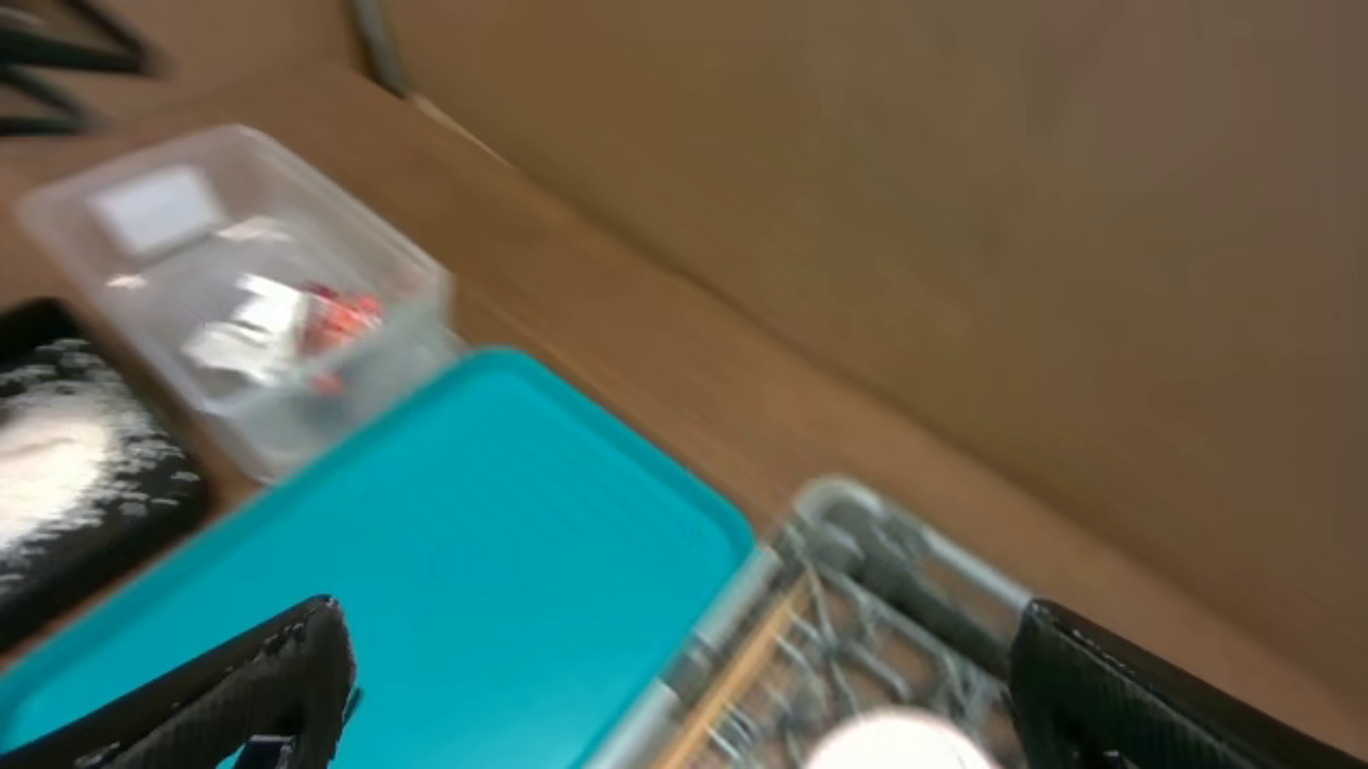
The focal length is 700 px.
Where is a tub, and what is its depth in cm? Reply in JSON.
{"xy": [236, 255], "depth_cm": 67.6}
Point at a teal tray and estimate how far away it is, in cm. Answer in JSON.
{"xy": [428, 532], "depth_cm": 49.5}
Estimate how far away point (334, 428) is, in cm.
52.9
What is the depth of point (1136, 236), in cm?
39.0
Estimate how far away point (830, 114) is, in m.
0.48
